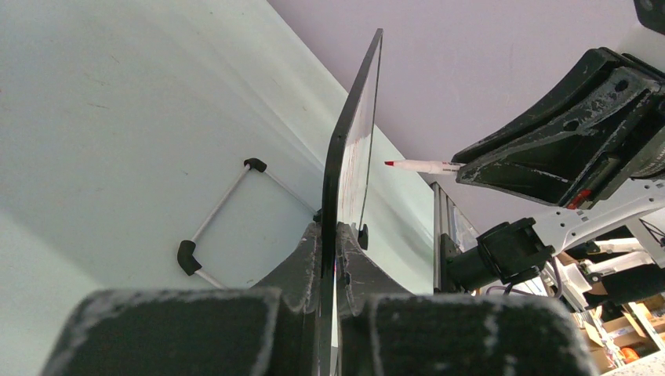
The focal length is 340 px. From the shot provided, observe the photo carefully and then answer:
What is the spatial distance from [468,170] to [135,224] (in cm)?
24.5

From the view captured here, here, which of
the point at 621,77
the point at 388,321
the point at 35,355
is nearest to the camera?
the point at 388,321

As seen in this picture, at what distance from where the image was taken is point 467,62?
0.693 m

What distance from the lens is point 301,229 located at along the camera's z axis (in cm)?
36.1

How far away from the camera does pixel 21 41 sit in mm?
251

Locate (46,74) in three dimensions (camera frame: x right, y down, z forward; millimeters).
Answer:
(-216, -85, 250)

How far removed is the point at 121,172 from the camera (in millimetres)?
248

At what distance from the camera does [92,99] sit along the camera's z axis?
10.46 inches

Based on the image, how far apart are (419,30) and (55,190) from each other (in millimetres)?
680

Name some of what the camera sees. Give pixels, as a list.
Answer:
- red marker (420,165)

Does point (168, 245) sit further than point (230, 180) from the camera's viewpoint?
No

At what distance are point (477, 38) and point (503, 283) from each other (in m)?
0.473

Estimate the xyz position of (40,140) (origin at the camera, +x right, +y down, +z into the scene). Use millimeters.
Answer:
(-194, -31, 219)

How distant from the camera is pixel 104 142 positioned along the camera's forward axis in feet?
0.827

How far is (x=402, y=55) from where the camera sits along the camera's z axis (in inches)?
28.39

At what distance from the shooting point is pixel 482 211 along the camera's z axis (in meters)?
0.848

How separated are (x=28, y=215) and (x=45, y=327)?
0.066 m
